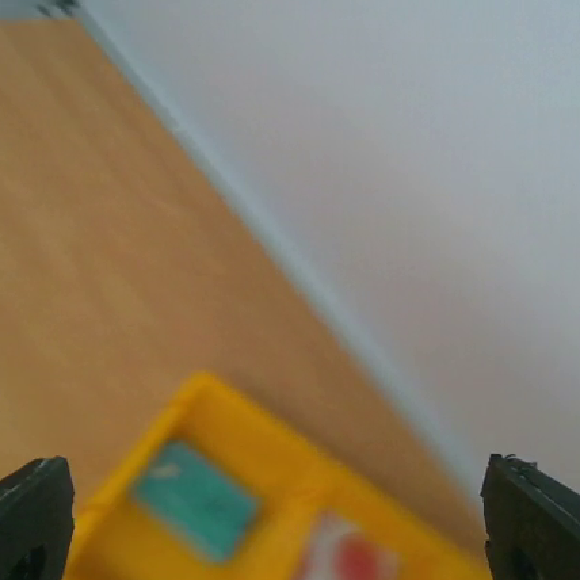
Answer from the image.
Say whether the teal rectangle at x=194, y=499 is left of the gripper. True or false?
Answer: True
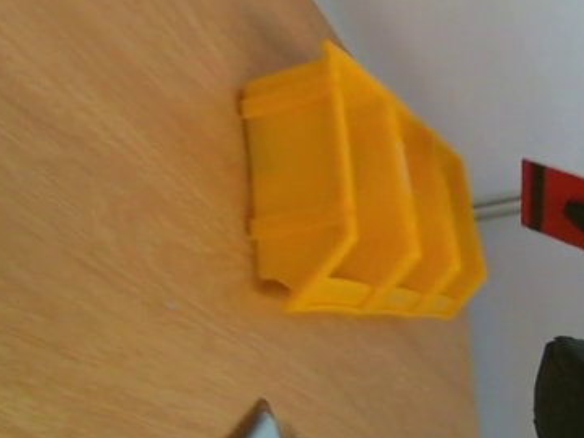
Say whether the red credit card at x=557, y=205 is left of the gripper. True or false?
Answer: False
